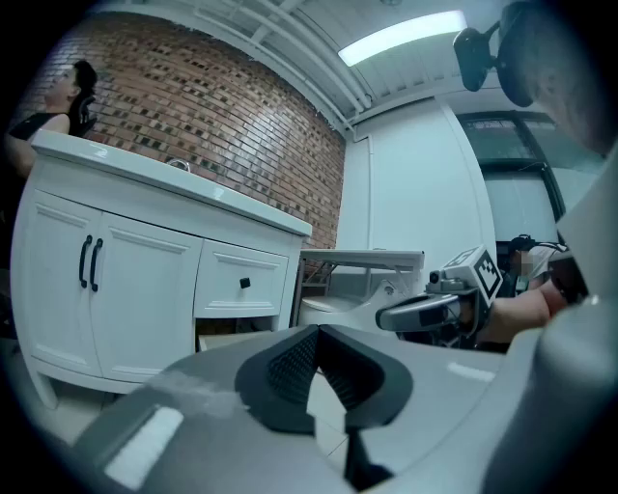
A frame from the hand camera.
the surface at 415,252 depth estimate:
51.7 cm
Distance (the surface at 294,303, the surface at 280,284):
51.0 cm
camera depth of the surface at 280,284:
51.8 cm
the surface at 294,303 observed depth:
96.4 cm
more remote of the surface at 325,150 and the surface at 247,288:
The surface at 325,150
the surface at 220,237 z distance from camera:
37.9 cm
